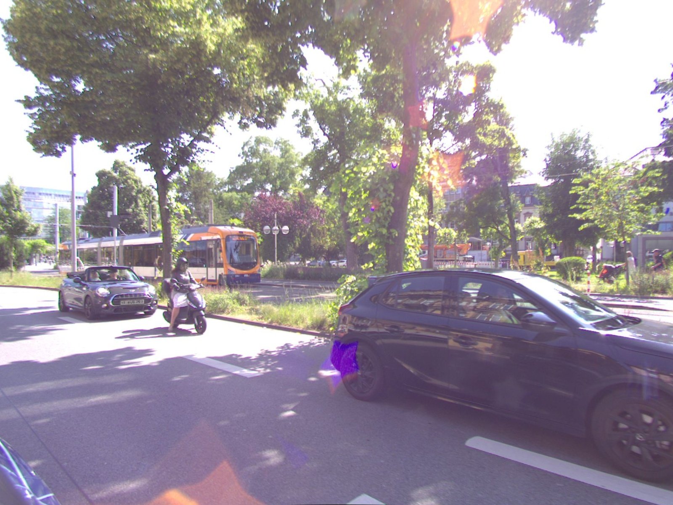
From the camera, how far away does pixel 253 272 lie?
2236cm

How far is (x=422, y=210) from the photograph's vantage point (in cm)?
928

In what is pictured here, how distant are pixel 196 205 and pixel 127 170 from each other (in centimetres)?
2506

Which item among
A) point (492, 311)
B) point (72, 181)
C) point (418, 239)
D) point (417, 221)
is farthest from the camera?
point (72, 181)

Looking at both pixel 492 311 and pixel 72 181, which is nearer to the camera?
pixel 492 311

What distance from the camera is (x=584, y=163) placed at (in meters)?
36.4

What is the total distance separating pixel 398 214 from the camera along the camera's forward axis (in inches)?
335

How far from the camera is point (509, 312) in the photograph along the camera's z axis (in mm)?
4569

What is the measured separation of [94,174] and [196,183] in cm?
2546

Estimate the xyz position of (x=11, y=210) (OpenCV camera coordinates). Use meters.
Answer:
(-22.05, -2.78, 28.89)

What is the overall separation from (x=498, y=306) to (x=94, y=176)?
67.3m

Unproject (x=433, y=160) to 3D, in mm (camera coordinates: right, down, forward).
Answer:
(2105, -1919, 8981)

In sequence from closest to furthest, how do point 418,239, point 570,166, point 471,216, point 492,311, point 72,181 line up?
point 492,311, point 418,239, point 72,181, point 570,166, point 471,216

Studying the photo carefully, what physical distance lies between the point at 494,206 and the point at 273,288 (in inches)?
1108

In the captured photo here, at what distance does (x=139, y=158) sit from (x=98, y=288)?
15.4ft

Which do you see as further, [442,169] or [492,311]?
[442,169]

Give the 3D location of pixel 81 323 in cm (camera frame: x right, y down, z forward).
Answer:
(-626, 170, 1045)

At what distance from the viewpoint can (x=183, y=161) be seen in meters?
15.2

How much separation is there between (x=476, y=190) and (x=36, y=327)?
38.4 meters

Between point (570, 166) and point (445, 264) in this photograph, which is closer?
point (445, 264)

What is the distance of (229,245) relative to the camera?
23.5m

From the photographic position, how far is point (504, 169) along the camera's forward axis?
4544cm

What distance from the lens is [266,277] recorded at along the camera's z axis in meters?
29.9
